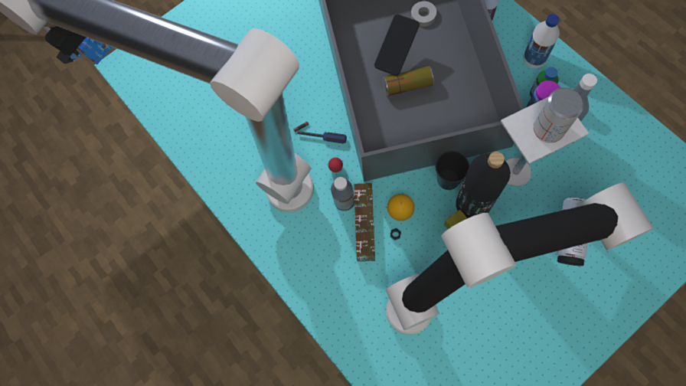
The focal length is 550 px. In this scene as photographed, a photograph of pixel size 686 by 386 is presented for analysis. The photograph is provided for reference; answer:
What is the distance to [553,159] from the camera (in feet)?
4.704

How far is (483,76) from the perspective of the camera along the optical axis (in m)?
1.521

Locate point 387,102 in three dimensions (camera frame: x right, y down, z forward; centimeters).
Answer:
(12.3, -24.9, 151.6)

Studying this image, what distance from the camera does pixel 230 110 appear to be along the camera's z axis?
5.070 feet

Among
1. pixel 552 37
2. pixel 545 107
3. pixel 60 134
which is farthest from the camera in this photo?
pixel 60 134

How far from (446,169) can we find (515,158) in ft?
0.590

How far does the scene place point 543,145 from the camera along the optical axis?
1.156 m

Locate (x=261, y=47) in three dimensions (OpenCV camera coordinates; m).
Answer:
(-0.119, -0.214, 0.810)

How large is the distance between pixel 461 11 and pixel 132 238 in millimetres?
1557

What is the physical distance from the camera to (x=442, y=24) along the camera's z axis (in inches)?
62.28

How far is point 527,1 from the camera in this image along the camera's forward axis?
2.497 m

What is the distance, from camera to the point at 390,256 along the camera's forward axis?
4.538 ft

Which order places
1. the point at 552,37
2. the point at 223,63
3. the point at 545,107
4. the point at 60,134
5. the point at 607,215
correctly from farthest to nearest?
the point at 60,134, the point at 552,37, the point at 545,107, the point at 607,215, the point at 223,63

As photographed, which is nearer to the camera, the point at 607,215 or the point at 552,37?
the point at 607,215

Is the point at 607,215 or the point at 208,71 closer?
the point at 208,71

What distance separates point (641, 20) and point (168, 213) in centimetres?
220.7

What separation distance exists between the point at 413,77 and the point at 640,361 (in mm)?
1368

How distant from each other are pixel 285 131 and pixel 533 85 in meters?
0.775

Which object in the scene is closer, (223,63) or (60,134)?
(223,63)

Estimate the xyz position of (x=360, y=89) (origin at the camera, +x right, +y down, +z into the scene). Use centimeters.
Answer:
(5.0, -28.6, 153.4)

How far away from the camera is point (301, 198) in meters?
1.411

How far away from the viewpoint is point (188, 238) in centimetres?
225.4

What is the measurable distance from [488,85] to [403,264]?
54.3cm
